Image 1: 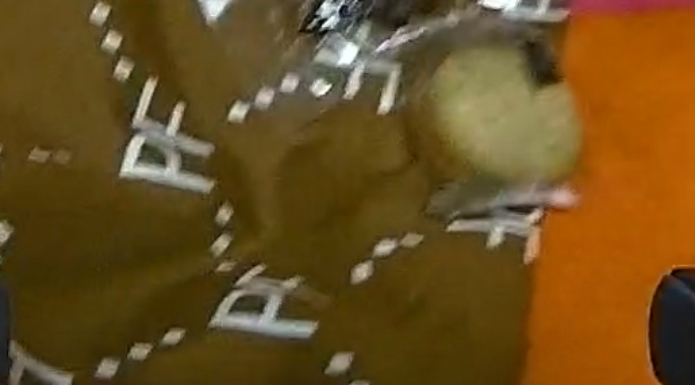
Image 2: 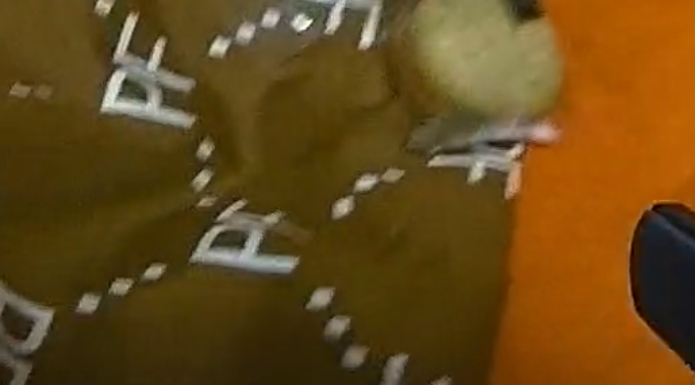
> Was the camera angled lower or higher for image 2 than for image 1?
Lower.
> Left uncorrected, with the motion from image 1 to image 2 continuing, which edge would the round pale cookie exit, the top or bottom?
Top.
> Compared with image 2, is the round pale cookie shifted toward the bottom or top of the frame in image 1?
Bottom.
